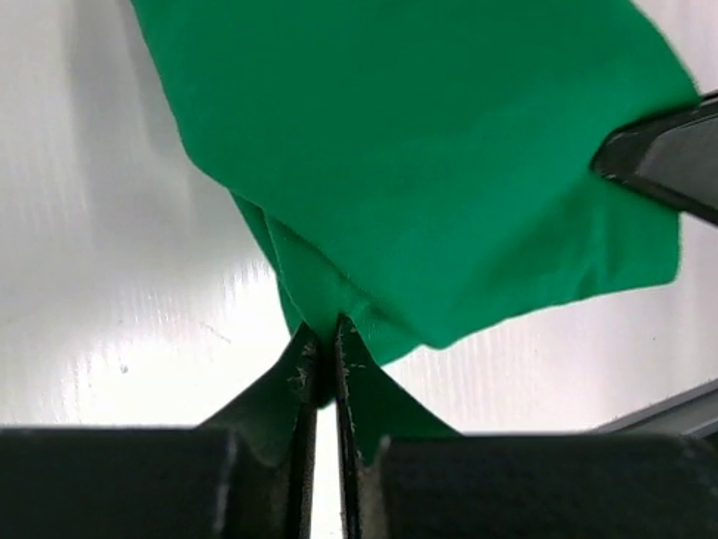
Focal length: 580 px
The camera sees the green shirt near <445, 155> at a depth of 0.170 metres.
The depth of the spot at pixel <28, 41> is 0.178 metres.
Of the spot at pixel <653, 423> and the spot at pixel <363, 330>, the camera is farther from the spot at pixel <653, 423>.
